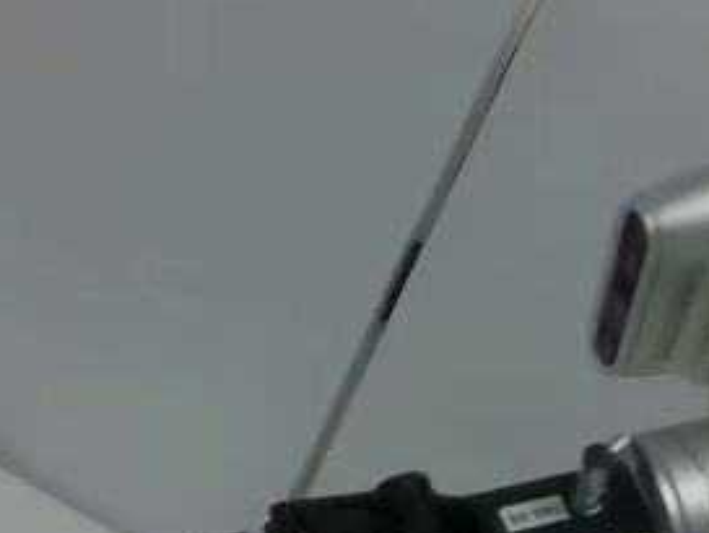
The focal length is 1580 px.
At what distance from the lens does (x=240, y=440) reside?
808mm

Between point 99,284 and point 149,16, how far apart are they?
141mm

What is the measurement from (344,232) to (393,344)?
0.061 meters

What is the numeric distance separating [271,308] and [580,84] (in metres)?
0.185

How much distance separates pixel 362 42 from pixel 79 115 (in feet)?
0.510

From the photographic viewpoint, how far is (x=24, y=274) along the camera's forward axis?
33.04 inches

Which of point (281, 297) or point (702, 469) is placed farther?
point (281, 297)

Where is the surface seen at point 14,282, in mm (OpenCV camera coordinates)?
(-183, 8, 841)

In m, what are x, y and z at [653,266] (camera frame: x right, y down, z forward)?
(0.105, 0.001, 0.582)

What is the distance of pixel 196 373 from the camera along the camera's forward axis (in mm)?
815

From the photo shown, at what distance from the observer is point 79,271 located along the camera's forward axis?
83.2 cm

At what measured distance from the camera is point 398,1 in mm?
797

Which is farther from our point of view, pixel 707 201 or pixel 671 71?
pixel 671 71

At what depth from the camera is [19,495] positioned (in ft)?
2.596

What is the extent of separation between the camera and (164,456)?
816 millimetres

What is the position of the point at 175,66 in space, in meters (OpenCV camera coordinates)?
(-0.093, -0.104, 0.823)

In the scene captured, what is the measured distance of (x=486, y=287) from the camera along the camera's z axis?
78.4cm

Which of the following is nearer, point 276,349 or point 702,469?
point 702,469

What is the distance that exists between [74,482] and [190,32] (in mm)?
243

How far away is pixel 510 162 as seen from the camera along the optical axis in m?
0.783

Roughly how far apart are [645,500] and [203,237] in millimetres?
330
